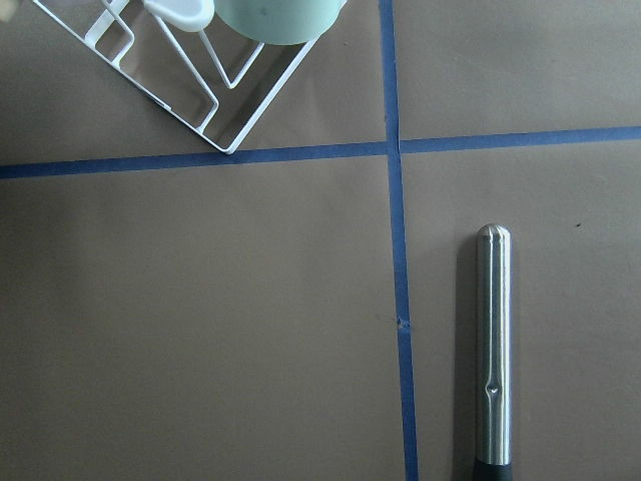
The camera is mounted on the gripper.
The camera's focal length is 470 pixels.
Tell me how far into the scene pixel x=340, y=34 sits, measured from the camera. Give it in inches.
13.5 in
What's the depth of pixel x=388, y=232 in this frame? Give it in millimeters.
349 mm
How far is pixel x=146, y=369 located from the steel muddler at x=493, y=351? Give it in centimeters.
25.6 cm
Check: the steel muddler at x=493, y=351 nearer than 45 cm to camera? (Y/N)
Y
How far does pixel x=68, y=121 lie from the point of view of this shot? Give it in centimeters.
34.4 cm
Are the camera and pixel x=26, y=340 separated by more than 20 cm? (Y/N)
Y
